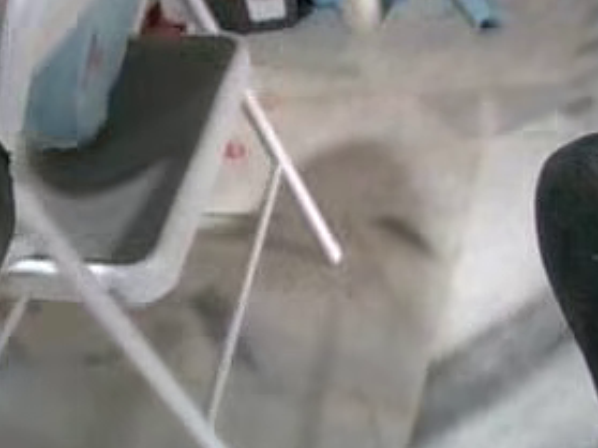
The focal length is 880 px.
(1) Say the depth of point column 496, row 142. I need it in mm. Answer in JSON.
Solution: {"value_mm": 1355}
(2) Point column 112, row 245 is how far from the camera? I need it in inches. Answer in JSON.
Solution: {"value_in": 28.7}
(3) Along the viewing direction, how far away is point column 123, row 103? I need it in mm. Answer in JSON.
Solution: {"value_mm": 880}
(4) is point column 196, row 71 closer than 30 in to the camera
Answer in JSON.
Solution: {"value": false}
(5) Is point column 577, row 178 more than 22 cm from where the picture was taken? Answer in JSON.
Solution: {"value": false}
